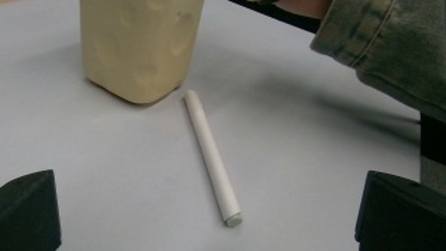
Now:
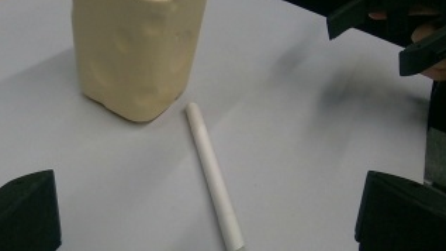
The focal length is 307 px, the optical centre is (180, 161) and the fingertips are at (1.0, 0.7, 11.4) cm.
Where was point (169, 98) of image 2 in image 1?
[169, 83]
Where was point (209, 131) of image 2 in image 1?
[207, 116]
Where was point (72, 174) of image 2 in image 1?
[72, 156]
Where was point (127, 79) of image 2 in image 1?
[129, 56]
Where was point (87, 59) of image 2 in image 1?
[92, 40]
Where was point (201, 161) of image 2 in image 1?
[199, 141]
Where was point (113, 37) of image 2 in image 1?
[118, 11]
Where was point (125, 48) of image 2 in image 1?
[130, 22]
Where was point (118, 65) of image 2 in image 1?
[122, 42]
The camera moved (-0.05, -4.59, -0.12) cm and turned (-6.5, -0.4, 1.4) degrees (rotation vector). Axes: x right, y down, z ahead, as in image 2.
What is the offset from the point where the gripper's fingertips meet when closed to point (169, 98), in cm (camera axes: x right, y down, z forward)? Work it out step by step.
In image 1: (169, 83)
Lens distortion: small
With the camera's turn undone = (169, 83) rotated by (6.5, 0.4, -1.4) degrees = (168, 45)
Parallax in y = 45 - 98 = -53 px
Pixels from centre = 45 - 161 = -116 px
Depth = (focal length · move down - pixels from centre · move ahead) / parallax = (307 · (-4.59) - (-116) · (-0.12)) / (-53) = (-1409.13 - 13.92) / (-53) = -1423.05 / (-53) = 26.8 cm
Right of the camera = (x - centre x) · depth / focal length = (169 - 180) · 26.8 / 307 = -1.0 cm
Down from the camera = (y - centre y) · depth / focal length = (98 - 161) · 26.8 / 307 = -5.5 cm
From the fingertips = (right, down, depth) - fingertips = (-1.0, -5.5, 26.8) - (1.0, 0.7, 11.4) = (-2.0, -6.2, 15.4) cm
Between the fingers? no
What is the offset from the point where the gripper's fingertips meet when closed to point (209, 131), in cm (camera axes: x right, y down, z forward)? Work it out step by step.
In image 1: (207, 116)
Lens distortion: small
With the camera's turn undone = (207, 116) rotated by (6.5, 0.4, -1.4) degrees = (208, 79)
Parallax in y = 79 - 131 = -52 px
Pixels from centre = 79 - 161 = -82 px
Depth = (focal length · move down - pixels from centre · move ahead) / parallax = (307 · (-4.59) - (-82) · (-0.12)) / (-52) = (-1409.13 - 9.84) / (-52) = -1418.97 / (-52) = 27.3 cm
Right of the camera = (x - centre x) · depth / focal length = (209 - 180) · 27.3 / 307 = 2.6 cm
Down from the camera = (y - centre y) · depth / focal length = (131 - 161) · 27.3 / 307 = -2.7 cm
From the fingertips = (right, down, depth) - fingertips = (2.6, -2.7, 27.3) - (1.0, 0.7, 11.4) = (1.6, -3.4, 15.9) cm
Between the fingers? no
